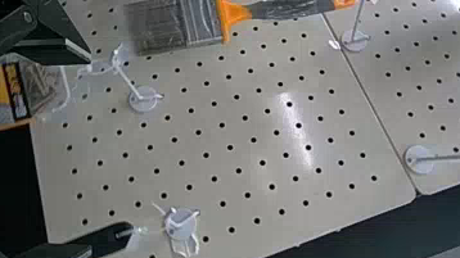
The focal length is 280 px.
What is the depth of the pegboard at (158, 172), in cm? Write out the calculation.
Physical size ≈ 39.3 cm
Endpoints: (45, 215), (363, 96)
Size in pixels = √((363 − 45)² + (215 − 96)²) = 340 px
Depth = focal length × physical size / size in pixels = 280 × 39.3 / 340 = 32.4 cm
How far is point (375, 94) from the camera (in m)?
0.348
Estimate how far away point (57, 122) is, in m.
0.325
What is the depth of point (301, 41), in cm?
36.6
